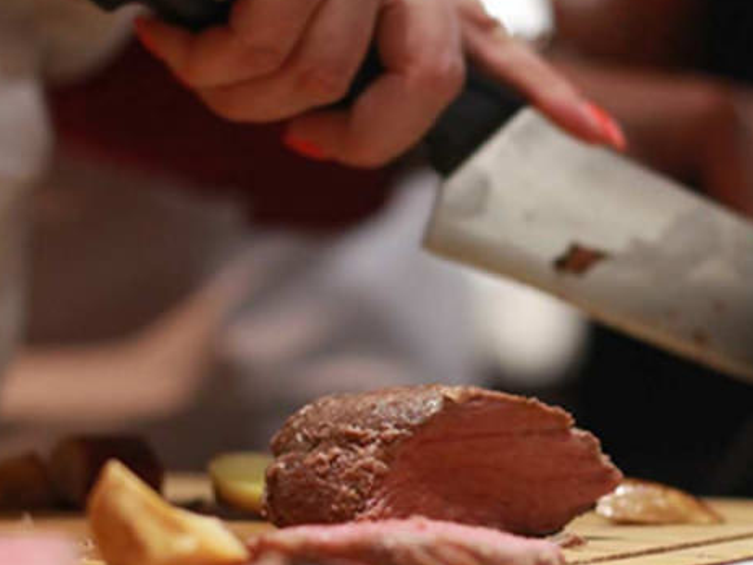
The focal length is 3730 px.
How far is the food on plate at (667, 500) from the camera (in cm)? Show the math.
Opposite edges: (595, 513), (724, 518)
Actual size ≈ 3.5 cm
Apparent size = √((724 - 595)² + (518 - 513)²) = 129 px
Distance from the camera = focal length · actual size / apparent size = 3730 · 3.5 / 129 = 101.2 cm
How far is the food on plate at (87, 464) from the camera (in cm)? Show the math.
Opposite edges: (50, 480), (157, 454)
Actual size ≈ 3.0 cm
Apparent size = √((157 - 50)² + (480 - 454)²) = 110 px
Distance from the camera = focal length · actual size / apparent size = 3730 · 3.0 / 110 = 101.7 cm
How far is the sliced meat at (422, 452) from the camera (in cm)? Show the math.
Opposite edges: (271, 454), (619, 470)
Actual size ≈ 8.8 cm
Apparent size = √((619 - 271)² + (470 - 454)²) = 348 px
Distance from the camera = focal length · actual size / apparent size = 3730 · 8.8 / 348 = 94.3 cm
